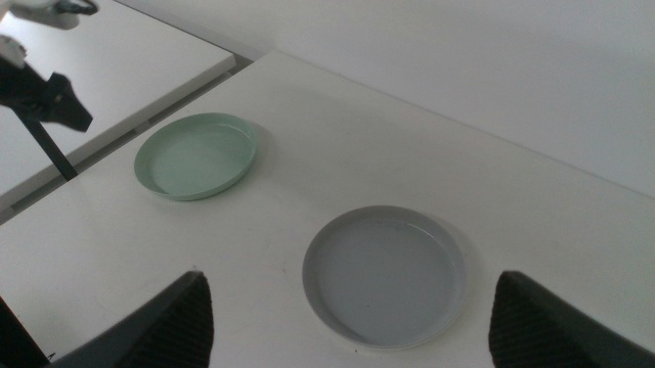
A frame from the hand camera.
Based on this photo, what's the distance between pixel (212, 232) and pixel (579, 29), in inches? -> I'd say 20 in.
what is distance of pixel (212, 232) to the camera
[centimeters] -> I'd say 61 cm.
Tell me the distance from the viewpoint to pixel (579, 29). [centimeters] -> Roughly 51 cm.
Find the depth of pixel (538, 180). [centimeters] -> Looks like 62 cm.
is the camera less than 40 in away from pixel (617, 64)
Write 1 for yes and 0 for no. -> 1
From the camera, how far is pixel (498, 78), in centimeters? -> Close to 62 cm.
